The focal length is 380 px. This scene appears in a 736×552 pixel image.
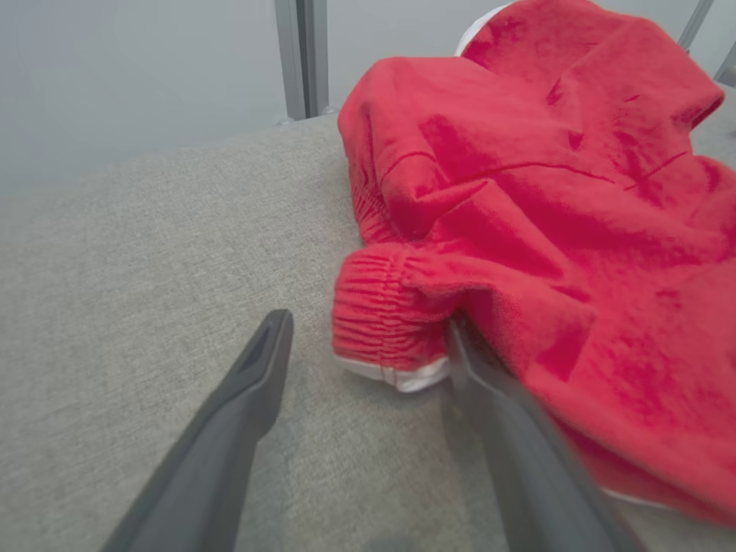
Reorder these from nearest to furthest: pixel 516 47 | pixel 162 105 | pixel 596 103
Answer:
1. pixel 596 103
2. pixel 516 47
3. pixel 162 105

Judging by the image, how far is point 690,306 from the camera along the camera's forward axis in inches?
4.73

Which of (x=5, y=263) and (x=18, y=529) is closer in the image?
(x=18, y=529)

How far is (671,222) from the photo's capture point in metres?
0.142

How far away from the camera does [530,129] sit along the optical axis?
0.162 meters

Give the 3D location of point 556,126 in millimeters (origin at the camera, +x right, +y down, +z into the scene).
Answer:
(84, -67, 169)

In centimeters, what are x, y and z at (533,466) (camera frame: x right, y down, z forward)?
(2.7, 3.2, 6.0)

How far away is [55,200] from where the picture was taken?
0.191 metres

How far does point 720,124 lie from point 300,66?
466 millimetres

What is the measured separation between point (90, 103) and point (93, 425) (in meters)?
0.448

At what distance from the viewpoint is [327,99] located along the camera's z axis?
569 millimetres

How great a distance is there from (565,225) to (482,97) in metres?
0.079

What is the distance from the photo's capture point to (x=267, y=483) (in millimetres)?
96

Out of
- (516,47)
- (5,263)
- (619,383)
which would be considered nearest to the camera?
(619,383)

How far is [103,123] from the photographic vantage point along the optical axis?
1.420ft

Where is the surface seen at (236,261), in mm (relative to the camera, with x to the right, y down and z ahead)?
(-54, -6, 154)

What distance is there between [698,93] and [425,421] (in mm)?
216

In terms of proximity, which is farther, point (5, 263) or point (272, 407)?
point (5, 263)

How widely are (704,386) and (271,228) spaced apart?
0.164m

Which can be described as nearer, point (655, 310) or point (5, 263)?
point (655, 310)

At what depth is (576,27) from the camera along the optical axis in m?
0.231

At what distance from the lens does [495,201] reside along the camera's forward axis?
0.120 m

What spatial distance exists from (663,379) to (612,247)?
0.055 meters
